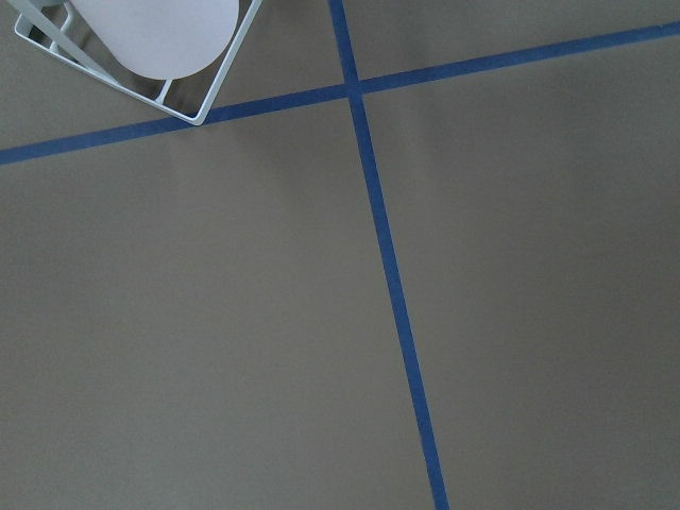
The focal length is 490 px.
Query: Guess how far the spot at <498, 109> is from the lens. Give it in millimetres.
Result: 357 mm.
Query: For the log: distance between the spot at <636, 186> and the spot at <384, 207> (millimetres)?
Result: 189 mm.
Query: what depth is the spot at <384, 207> at
Give it in millimetres.
Result: 352 mm.
Query: Is the separation between the spot at <636, 186> and the camera under 200 mm? True or false?
Result: False.
Query: Next, the distance between the spot at <498, 109> and the spot at <376, 396>. Give it in millimetres.
Result: 224 mm.
Query: What's the depth of the spot at <437, 86> in this frame (millimetres)?
Result: 354 mm.
